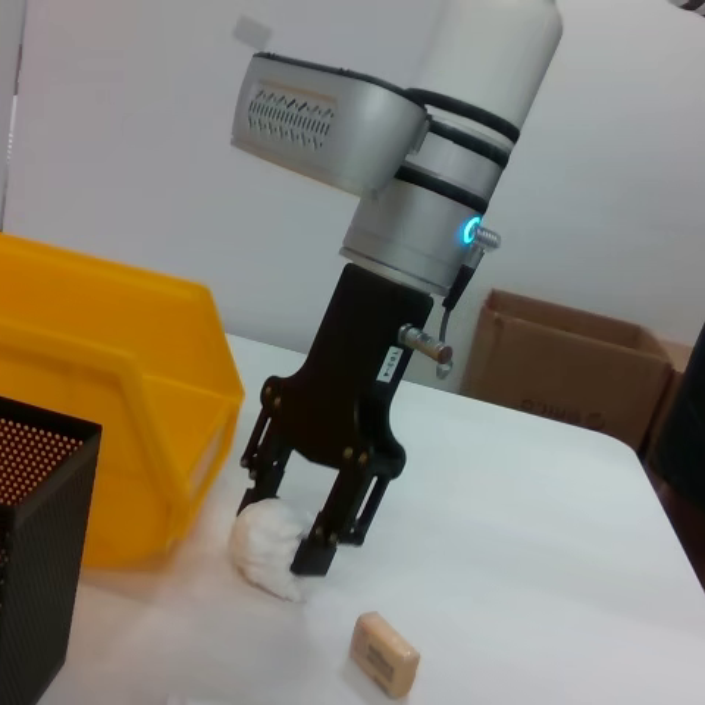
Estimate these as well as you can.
Express, in the camera's frame, the shift needed to bring the paper ball at 260,552 to the location of the cardboard box at 561,367: left/right, up/down, forward/back. Round it.
32 inches to the right / 3 inches up / 83 inches forward
Check this for me: is the paper ball wider than 0.9 inches? Write 1 for yes and 0 for no.
1
